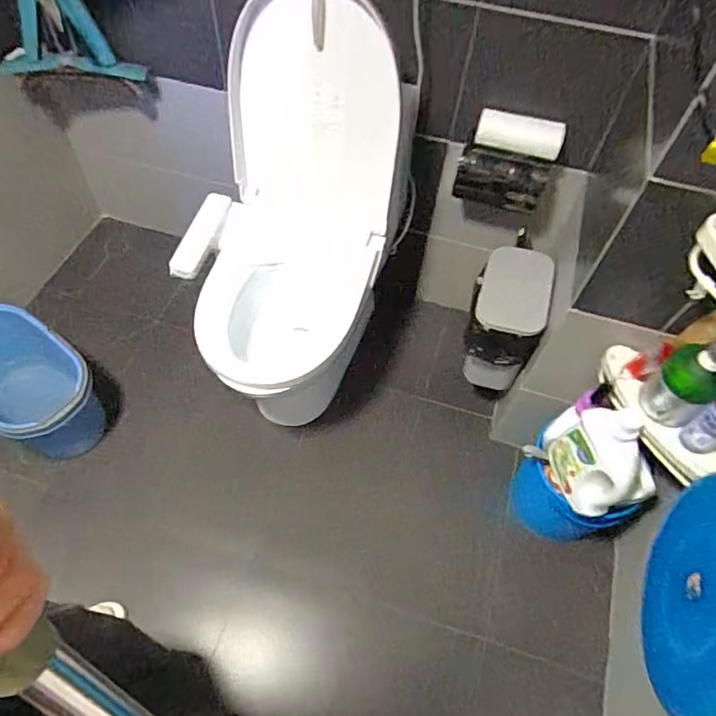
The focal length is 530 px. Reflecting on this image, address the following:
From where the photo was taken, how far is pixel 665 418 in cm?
99.1

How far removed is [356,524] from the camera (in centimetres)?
150.3

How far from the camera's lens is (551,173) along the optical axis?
1249mm

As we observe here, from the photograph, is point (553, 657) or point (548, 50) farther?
point (553, 657)

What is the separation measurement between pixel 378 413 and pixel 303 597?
0.574m

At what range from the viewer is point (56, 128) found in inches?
65.41

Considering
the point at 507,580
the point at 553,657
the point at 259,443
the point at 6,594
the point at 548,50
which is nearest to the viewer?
the point at 6,594

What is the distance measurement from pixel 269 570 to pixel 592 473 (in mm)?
903

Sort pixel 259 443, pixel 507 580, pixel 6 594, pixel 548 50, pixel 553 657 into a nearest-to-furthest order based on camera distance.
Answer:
pixel 6 594, pixel 548 50, pixel 553 657, pixel 507 580, pixel 259 443

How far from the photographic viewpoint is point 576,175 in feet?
4.086

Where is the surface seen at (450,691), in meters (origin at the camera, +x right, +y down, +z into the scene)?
(0.228, 0.824, 1.256)

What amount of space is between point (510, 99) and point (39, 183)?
134.2 centimetres

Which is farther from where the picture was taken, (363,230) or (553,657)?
(363,230)

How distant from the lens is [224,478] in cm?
158.8

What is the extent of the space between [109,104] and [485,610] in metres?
1.786

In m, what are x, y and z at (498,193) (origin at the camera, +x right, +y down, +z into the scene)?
(0.341, -0.398, 1.317)

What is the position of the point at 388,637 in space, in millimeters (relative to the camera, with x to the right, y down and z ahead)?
(80, 734, 1336)

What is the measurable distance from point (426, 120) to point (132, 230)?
4.078 ft

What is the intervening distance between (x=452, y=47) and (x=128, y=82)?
872 mm

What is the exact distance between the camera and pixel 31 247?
1.562 meters

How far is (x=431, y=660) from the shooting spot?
1.297 meters

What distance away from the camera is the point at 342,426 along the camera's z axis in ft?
5.316
